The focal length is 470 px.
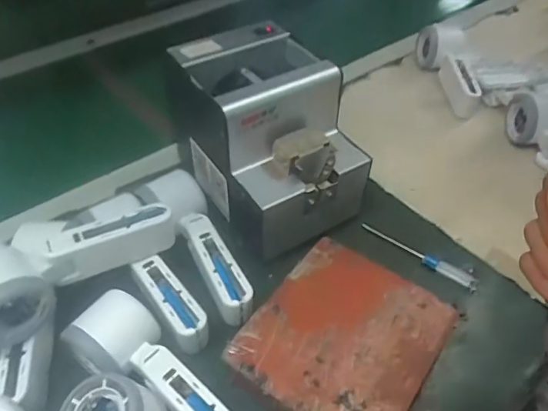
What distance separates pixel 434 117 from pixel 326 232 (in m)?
0.270

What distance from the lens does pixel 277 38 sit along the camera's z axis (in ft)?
1.553

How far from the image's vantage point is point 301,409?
32.2 cm

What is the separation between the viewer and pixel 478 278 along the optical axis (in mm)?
442

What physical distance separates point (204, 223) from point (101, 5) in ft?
3.116

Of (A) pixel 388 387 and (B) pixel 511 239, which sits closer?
(A) pixel 388 387

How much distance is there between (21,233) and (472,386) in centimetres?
39.9

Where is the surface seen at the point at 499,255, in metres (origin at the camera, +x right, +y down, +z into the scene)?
(0.224, 0.049, 0.466)

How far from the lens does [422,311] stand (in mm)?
376

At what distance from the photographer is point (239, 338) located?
358 mm

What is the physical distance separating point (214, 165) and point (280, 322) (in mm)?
168

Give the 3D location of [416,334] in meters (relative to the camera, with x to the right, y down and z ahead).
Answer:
(0.110, 0.099, 0.360)

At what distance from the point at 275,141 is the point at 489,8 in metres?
0.627

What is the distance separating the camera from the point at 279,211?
1.342 feet

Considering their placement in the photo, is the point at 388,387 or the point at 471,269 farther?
the point at 471,269

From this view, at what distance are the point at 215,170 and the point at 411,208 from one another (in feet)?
0.712

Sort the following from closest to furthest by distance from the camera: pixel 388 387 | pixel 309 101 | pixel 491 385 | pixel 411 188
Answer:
pixel 388 387, pixel 491 385, pixel 309 101, pixel 411 188

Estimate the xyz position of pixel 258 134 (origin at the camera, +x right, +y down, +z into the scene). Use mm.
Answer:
(-13, -64, 422)

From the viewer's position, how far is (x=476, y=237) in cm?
48.1

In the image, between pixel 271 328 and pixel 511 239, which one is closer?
pixel 271 328

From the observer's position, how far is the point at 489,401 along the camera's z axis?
0.366 m

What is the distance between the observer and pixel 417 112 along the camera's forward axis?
63.3 centimetres

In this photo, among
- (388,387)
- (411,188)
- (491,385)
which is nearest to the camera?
(388,387)
